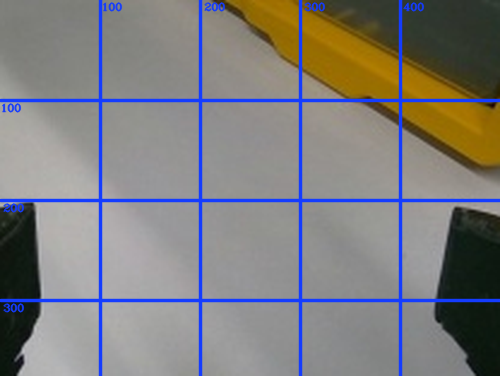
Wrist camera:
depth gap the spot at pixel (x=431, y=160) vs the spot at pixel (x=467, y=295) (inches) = 5.6
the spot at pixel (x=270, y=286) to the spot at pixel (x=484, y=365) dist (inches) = 4.4
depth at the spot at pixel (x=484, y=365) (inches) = 3.6
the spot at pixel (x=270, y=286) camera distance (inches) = 7.7
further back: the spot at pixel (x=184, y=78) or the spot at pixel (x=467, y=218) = spot at pixel (x=184, y=78)
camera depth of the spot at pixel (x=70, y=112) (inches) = 10.0
